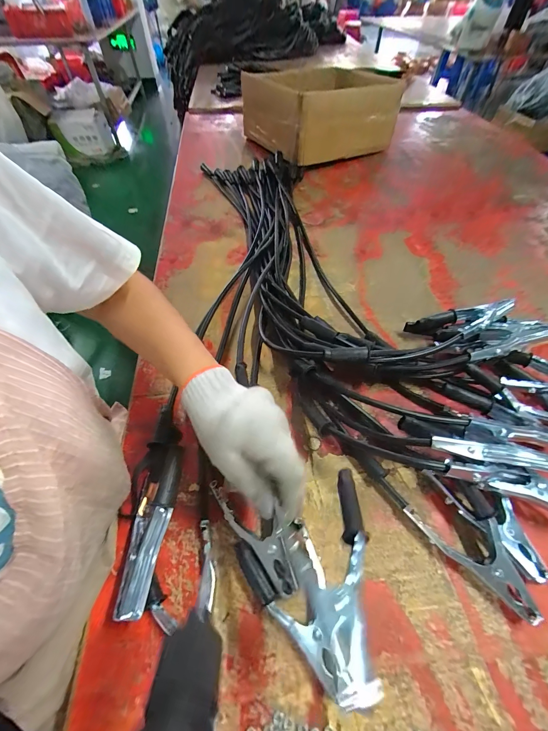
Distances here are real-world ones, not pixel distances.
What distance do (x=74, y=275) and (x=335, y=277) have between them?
49.2 cm

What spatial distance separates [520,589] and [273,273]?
21.07 inches

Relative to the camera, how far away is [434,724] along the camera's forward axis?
0.25m

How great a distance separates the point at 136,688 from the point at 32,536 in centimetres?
20.2

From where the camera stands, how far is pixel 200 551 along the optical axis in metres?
0.32

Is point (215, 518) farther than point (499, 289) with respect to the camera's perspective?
No

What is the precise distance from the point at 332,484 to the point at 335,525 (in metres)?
0.05

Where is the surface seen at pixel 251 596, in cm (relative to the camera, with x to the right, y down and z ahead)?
(-2.2, 23.2, 29.5)

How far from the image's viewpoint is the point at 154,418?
41.0cm

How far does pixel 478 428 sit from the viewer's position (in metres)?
0.35

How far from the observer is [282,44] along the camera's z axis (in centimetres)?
186.4

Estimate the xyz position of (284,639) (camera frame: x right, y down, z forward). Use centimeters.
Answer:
(1.0, 25.8, 27.7)

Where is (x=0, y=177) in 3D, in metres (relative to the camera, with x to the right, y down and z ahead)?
(-0.182, -0.125, 0.195)

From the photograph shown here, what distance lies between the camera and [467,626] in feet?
0.93

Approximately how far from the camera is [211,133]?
1199 millimetres

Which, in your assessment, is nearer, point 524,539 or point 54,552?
point 54,552

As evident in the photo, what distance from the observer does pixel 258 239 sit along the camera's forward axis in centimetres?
66.8

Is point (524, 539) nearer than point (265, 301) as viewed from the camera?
Yes

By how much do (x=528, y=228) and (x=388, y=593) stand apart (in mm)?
909

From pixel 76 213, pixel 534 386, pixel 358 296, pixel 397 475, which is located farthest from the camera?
pixel 358 296

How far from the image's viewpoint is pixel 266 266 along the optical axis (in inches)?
22.49

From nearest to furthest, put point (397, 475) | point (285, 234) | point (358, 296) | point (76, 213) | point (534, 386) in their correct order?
1. point (76, 213)
2. point (397, 475)
3. point (534, 386)
4. point (358, 296)
5. point (285, 234)

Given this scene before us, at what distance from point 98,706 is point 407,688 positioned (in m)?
0.27
